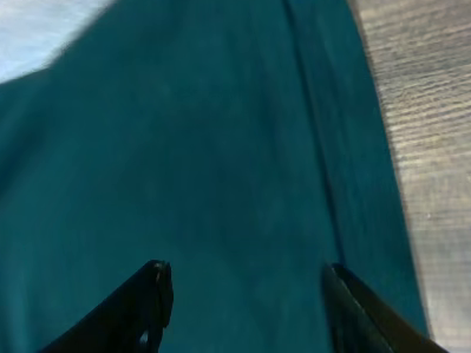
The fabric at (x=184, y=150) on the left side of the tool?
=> yes
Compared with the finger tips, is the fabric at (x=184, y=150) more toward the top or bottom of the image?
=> top
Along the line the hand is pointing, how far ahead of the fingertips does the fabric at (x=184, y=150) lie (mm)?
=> about 79 mm
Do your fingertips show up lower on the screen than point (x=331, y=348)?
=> no
